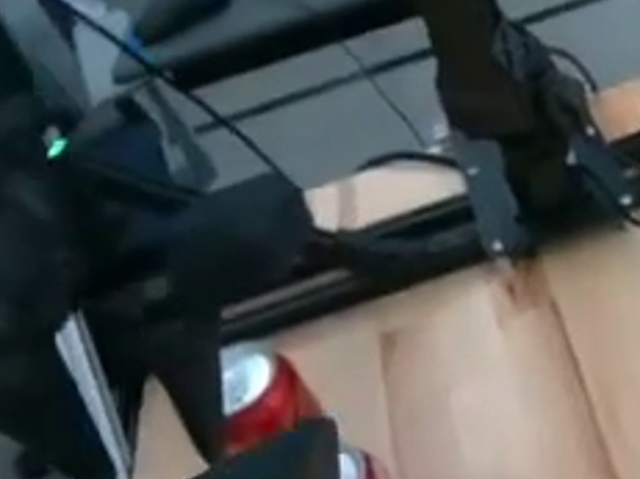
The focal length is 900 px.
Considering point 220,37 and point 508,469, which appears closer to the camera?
point 508,469

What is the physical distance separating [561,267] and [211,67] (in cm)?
59.2

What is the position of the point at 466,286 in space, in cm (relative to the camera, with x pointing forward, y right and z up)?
(70.5, 11.6, -3.7)

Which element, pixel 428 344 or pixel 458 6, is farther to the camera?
pixel 428 344

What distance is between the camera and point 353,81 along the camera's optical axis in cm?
277.1

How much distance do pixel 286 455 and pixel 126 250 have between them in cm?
24.9

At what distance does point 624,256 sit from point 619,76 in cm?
185.6

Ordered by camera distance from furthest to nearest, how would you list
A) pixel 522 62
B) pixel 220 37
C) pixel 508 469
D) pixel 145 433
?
pixel 220 37, pixel 145 433, pixel 522 62, pixel 508 469

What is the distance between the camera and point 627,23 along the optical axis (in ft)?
8.39

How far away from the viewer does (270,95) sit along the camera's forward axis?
2.89m

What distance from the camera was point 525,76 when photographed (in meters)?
0.63

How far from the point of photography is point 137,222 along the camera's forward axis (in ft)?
1.12

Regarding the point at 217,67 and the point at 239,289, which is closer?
the point at 239,289

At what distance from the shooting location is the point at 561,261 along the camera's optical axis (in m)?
0.68

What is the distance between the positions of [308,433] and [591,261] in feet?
1.99

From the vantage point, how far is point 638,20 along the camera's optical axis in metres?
2.54

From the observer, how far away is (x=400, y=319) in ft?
2.32

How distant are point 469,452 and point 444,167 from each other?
1.086 feet

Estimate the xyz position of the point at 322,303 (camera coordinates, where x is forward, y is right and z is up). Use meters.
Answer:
(0.745, 0.005, -0.052)

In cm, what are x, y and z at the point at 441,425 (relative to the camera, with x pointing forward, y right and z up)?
(60.9, 8.3, -12.7)

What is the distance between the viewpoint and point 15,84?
0.33 meters

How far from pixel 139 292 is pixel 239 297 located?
33mm

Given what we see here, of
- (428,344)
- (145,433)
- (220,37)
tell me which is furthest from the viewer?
(220,37)
